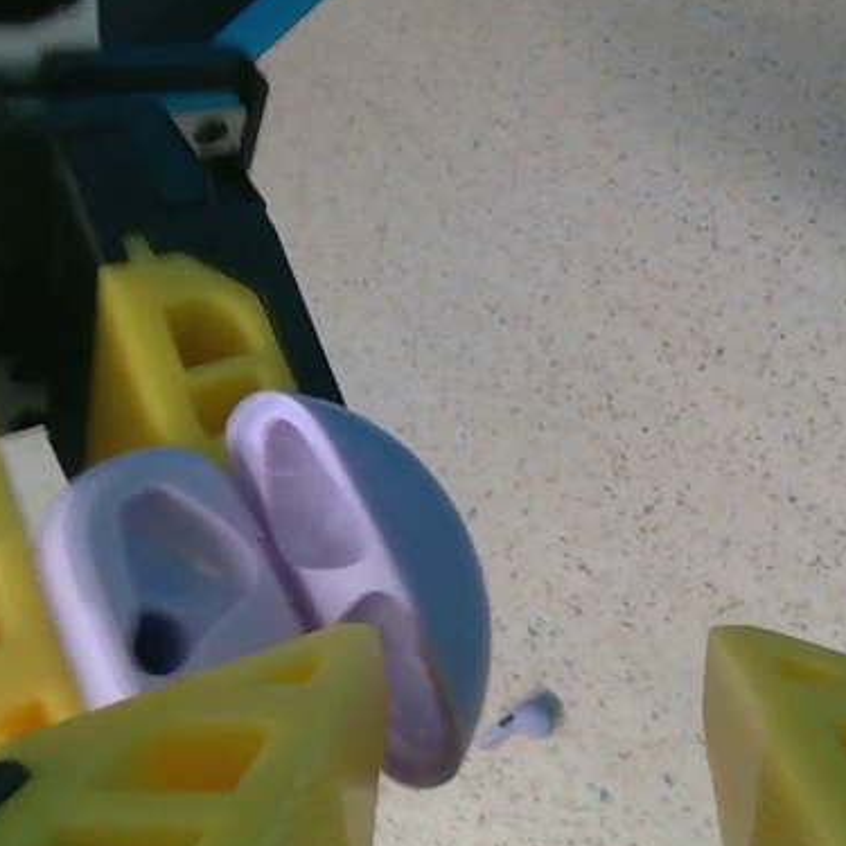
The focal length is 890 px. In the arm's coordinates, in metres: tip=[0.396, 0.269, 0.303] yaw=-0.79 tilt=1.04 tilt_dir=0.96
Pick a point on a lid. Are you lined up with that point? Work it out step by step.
Lid: at (380, 580)
Going straight down, the gripper lands at: (768, 817)
Offset right in the picture ≈ -0.016 m
Offset up in the picture ≈ 0.009 m
Picture right, in the arm's axes = (cos(yaw), sin(yaw)) = (cos(-0.79), sin(-0.79)) = (0.704, -0.710)
Picture up, in the arm's axes = (-sin(yaw), cos(yaw)) = (0.710, 0.704)
Move = offset right × picture right + offset up × picture up = -0.016 × (0.704, -0.710) + 0.009 × (0.710, 0.704) = (-0.005, 0.018) m
New position = tip + move = (0.396, 0.269) + (-0.005, 0.018) = (0.391, 0.287) m
Distance to move = √((-0.005)² + 0.018²) = 0.019 m
Lined up (within 0.02 m)? 0.019 < 0.02, so yes
